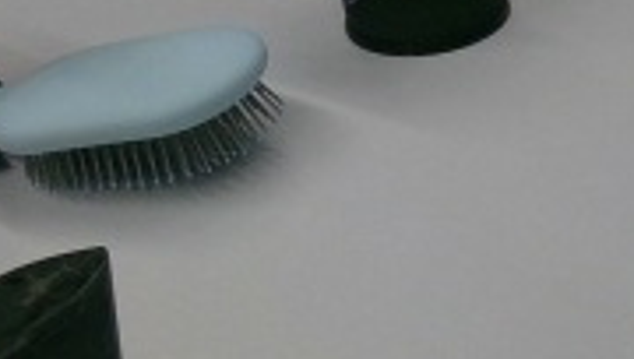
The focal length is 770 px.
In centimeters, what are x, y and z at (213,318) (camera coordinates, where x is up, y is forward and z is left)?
(-4.4, 24.7, 3.2)

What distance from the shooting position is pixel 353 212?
0.903 ft

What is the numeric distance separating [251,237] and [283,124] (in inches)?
2.88

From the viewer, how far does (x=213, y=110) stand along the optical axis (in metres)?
0.281

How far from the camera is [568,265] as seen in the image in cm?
23.1

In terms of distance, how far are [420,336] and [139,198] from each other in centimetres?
13.8

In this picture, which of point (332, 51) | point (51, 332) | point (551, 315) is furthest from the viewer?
point (332, 51)

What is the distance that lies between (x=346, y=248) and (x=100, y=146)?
0.119 metres

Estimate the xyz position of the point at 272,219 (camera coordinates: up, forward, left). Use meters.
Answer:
(-0.015, 0.281, 0.015)

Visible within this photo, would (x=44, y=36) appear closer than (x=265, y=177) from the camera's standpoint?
No

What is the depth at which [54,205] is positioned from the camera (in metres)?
0.318

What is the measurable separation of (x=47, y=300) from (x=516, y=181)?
0.713 feet

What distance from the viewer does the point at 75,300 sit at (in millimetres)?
78

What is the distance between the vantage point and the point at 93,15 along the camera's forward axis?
47.7 centimetres

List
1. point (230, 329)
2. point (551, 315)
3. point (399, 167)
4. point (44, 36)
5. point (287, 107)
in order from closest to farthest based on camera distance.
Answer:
point (551, 315) < point (230, 329) < point (399, 167) < point (287, 107) < point (44, 36)

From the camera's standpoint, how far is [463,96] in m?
0.323

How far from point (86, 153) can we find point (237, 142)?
0.063 m

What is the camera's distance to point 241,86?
0.286m

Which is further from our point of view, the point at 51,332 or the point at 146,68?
the point at 146,68

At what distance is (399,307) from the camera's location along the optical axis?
0.762 feet

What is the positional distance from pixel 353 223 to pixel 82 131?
10.4 centimetres

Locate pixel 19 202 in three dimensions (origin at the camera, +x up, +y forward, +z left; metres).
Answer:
(-0.010, 0.326, 0.119)
